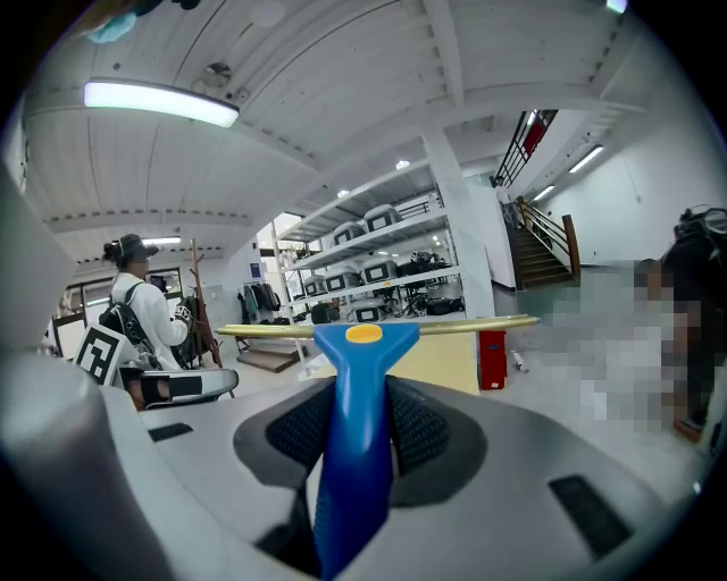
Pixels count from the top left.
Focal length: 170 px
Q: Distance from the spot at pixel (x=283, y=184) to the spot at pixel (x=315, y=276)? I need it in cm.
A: ~167.9 cm
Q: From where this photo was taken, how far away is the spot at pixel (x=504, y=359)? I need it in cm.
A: ~101.0 cm
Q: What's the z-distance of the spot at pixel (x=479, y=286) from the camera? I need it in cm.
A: ~137.2 cm
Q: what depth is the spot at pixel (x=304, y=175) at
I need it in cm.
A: ~214.2 cm
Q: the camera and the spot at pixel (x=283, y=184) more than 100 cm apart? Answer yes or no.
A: yes
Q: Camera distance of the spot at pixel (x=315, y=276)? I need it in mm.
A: ~2014 mm
